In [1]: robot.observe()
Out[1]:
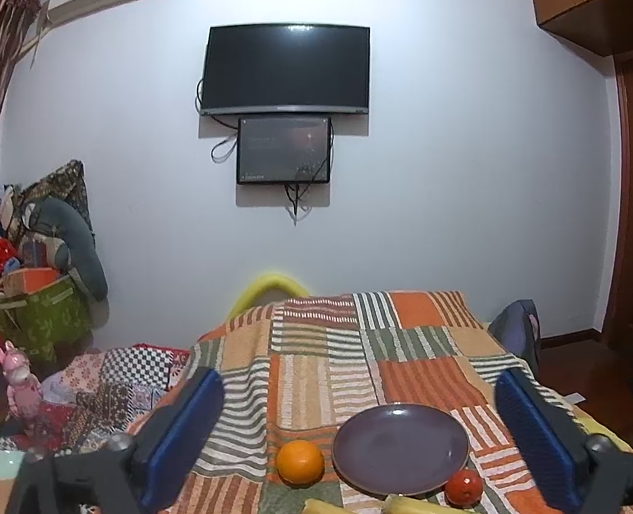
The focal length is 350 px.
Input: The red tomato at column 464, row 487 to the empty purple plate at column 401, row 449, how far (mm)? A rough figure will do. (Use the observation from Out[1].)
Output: ~135 mm
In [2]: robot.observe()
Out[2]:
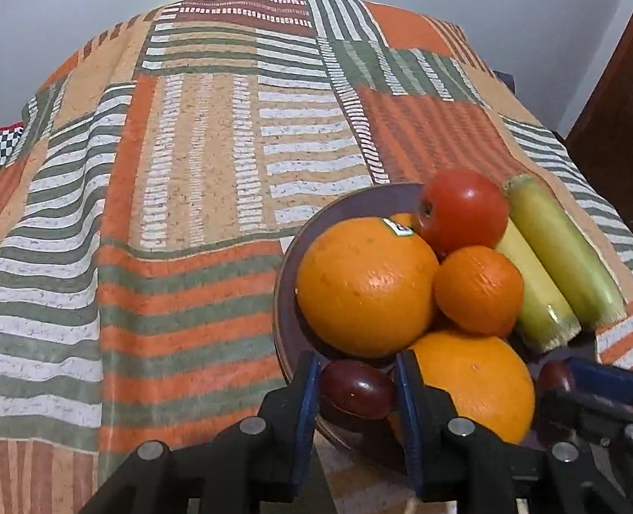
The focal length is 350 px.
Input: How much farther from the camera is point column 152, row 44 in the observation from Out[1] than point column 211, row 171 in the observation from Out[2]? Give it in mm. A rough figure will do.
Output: 1069 mm
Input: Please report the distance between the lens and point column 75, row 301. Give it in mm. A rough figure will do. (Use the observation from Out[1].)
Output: ~1336 mm
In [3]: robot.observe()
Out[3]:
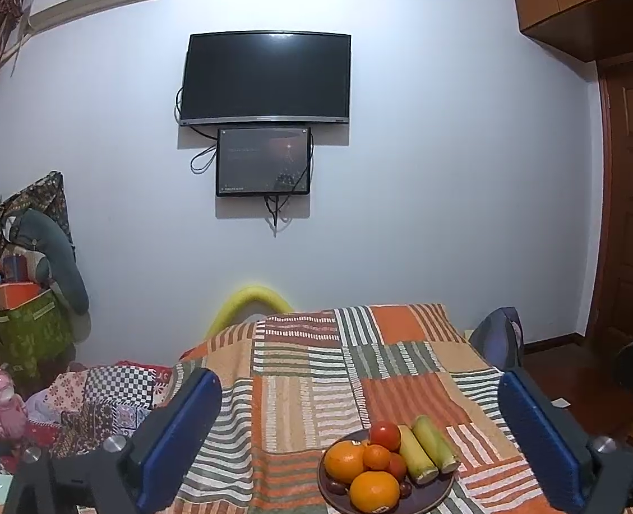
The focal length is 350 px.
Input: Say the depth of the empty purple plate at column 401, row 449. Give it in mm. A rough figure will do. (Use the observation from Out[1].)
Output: ~428 mm
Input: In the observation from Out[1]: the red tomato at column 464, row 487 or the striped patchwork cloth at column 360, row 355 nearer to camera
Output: The red tomato
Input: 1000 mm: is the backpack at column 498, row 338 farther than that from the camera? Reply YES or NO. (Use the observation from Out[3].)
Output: YES
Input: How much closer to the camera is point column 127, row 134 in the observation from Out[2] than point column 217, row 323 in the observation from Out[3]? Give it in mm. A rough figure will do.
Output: 1287 mm
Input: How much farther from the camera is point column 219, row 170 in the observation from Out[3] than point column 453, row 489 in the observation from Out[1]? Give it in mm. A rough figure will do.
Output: 1047 mm
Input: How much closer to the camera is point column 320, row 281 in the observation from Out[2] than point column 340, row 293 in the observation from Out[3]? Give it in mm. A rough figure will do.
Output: 1464 mm
